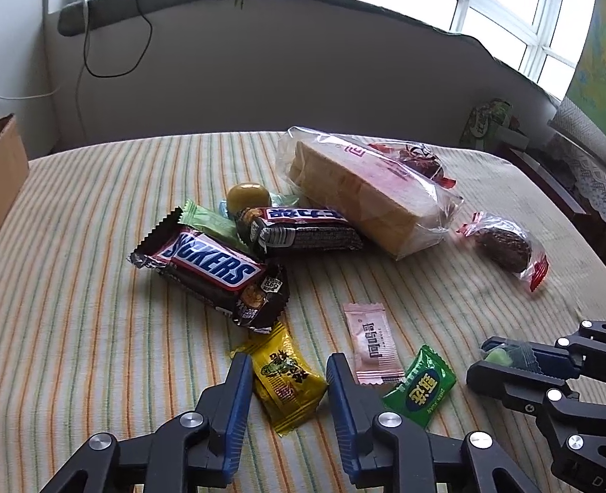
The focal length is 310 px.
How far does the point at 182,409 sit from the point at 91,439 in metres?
0.05

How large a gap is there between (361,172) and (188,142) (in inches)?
6.62

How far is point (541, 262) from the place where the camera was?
199mm

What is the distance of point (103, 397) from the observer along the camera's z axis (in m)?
0.10

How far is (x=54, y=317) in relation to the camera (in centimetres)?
11.5

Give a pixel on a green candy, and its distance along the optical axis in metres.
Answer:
(419, 386), 0.119 metres

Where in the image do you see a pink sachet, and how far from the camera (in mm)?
(371,343), 135 mm

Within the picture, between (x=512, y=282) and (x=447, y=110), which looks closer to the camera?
(x=512, y=282)

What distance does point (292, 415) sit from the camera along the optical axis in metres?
0.10

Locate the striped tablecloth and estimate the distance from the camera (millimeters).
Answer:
(70,301), 124 millimeters

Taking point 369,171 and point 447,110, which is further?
point 447,110

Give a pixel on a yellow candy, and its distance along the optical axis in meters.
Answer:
(289,381), 0.110 meters

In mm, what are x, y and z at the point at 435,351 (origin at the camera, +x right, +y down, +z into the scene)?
(69, 52, 141)

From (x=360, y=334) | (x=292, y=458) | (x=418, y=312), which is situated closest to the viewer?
(x=292, y=458)

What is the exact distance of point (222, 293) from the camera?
132mm

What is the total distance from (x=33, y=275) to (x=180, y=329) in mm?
105

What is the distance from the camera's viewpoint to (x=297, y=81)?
61.1cm

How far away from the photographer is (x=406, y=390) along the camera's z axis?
118 millimetres

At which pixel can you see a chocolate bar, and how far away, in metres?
(209, 271), 0.135 metres

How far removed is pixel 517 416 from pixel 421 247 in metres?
0.11

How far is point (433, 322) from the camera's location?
15.7 centimetres

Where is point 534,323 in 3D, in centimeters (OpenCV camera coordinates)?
(16.7, 4.9, 16.8)
